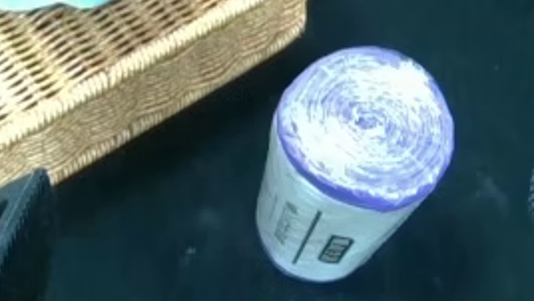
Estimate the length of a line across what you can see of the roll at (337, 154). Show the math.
Physical span ≈ 6.1 cm
Opposite edges: (280, 101), (404, 217)
Span in pixels = √((404 - 280)² + (217 - 101)²) = 170 px
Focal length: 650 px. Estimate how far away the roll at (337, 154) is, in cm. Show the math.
Depth = focal length × physical span / span in pixels = 650 × 6.1 / 170 = 23.3 cm
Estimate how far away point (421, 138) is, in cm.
23.1
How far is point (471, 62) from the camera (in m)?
0.380
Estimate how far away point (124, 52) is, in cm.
35.4
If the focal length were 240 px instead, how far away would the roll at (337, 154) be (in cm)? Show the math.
Depth = focal length × physical span / span in pixels = 240 × 6.1 / 170 = 8.6 cm
